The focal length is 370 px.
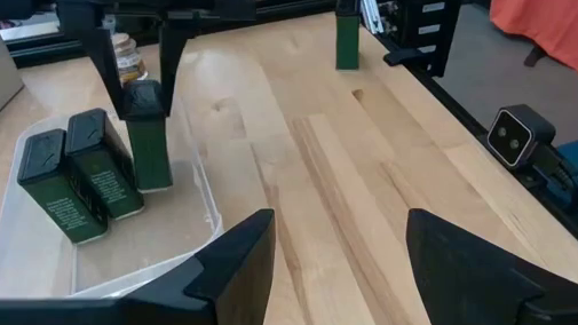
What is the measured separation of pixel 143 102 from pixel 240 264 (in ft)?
0.85

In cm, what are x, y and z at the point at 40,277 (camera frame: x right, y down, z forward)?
(-20.5, 9.5, 31.2)

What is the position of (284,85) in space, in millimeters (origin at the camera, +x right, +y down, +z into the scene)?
(-6, -102, 495)

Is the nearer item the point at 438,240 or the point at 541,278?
the point at 541,278

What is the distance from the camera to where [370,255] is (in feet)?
0.98

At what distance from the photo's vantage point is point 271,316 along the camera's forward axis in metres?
0.27

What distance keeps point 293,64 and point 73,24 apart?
32.1cm

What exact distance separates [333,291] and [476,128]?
0.25m

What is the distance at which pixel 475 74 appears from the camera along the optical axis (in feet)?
6.69

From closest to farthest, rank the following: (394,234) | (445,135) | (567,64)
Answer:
(394,234) < (445,135) < (567,64)

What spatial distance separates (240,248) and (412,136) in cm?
35.6

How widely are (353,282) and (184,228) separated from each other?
156mm

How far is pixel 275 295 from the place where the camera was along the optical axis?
0.28 m

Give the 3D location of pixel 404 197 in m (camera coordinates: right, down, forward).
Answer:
(0.107, 0.032, 0.339)

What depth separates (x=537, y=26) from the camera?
6.910 feet

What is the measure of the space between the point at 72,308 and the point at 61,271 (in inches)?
13.22

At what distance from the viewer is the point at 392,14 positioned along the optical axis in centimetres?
70.6

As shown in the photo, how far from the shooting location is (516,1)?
6.985 feet

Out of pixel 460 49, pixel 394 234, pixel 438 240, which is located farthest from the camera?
pixel 460 49

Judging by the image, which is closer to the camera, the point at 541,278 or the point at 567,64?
the point at 541,278

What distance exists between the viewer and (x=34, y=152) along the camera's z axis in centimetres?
29.3

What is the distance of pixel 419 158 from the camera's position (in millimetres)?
374

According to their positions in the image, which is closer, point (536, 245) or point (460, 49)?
point (536, 245)
